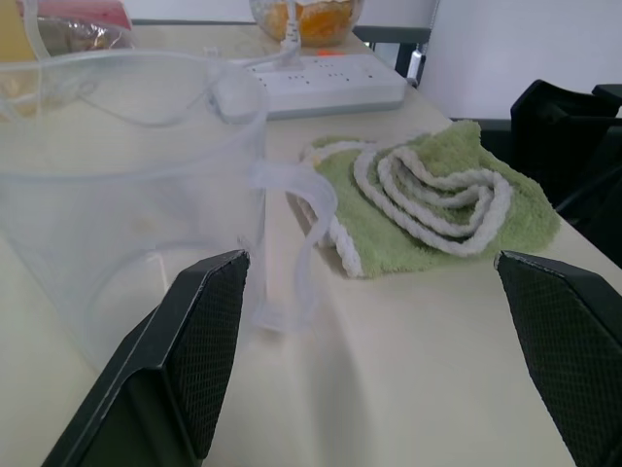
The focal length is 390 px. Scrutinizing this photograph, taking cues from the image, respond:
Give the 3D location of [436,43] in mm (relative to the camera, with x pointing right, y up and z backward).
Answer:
(247, 371, -738)

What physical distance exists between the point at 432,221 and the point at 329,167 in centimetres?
7.6

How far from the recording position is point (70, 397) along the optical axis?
0.148m

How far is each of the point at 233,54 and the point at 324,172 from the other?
0.277 meters

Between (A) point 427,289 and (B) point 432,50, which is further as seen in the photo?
(B) point 432,50

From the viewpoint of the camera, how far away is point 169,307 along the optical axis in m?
0.065

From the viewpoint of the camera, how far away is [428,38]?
2.450 ft

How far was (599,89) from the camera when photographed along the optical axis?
2.248 ft

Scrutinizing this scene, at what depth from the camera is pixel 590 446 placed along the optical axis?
0.064 metres

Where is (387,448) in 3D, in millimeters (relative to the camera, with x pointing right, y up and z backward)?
(29, -79, -140)

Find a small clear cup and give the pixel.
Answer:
(126, 195)

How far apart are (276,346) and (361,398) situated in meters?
0.041

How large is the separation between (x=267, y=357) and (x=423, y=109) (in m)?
0.320

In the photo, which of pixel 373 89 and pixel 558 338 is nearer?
pixel 558 338

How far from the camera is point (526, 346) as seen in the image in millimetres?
85

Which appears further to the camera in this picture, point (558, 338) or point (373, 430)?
point (373, 430)

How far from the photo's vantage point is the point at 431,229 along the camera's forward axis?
0.211 meters

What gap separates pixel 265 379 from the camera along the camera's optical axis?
155mm
